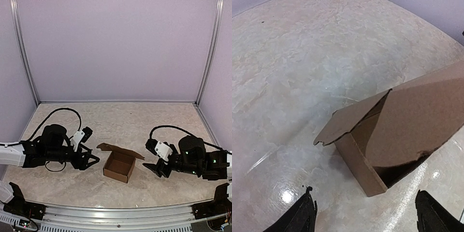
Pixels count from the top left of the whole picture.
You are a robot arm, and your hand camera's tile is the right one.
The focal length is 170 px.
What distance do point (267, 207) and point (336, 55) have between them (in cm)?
28.6

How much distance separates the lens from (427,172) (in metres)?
0.229

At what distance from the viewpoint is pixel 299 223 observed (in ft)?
0.238

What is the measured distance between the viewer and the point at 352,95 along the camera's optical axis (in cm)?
28.0

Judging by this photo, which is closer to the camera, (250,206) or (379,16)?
(250,206)

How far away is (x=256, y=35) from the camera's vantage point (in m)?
0.329

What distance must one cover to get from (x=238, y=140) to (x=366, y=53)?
289 millimetres

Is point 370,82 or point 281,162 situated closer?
point 281,162

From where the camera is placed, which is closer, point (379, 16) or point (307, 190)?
point (307, 190)

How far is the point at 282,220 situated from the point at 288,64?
281mm

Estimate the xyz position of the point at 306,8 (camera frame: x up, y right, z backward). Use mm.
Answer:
(308, -125, -416)

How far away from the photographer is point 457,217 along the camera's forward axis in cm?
19.3

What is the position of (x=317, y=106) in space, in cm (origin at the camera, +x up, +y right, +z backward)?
(1.4, -4.7, -25.9)

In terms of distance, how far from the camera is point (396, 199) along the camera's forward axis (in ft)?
0.670

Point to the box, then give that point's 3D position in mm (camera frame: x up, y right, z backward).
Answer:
(367, 169), at (-55, 19, -169)

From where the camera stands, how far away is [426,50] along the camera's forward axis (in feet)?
1.311

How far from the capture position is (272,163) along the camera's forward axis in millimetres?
205

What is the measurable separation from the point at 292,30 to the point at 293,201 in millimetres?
349
